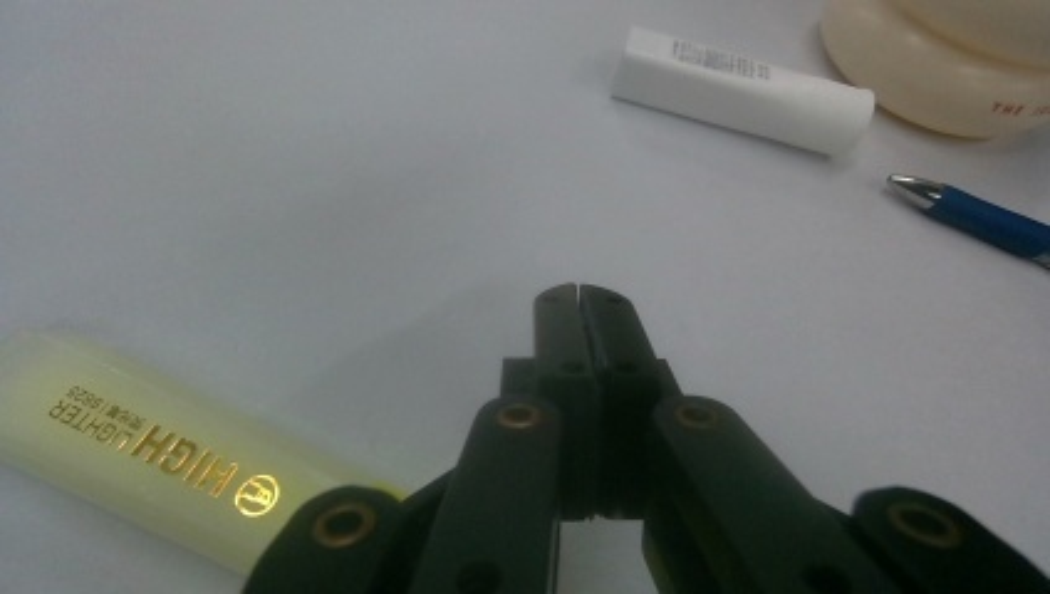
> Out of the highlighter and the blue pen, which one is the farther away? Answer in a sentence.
In this photo, of the highlighter and the blue pen, the more distant one is the blue pen.
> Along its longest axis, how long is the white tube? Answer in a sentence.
The longest side of the white tube is approximately 88 mm.
